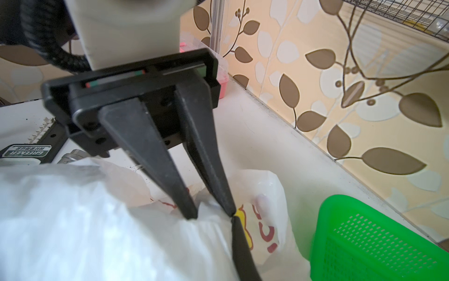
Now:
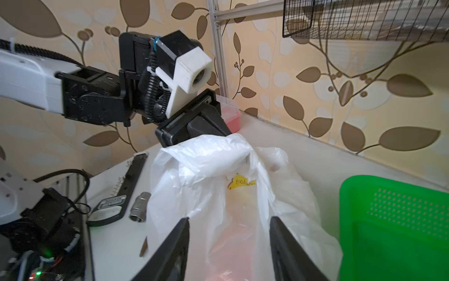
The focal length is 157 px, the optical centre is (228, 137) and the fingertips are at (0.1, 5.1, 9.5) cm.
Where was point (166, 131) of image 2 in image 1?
[76, 93]
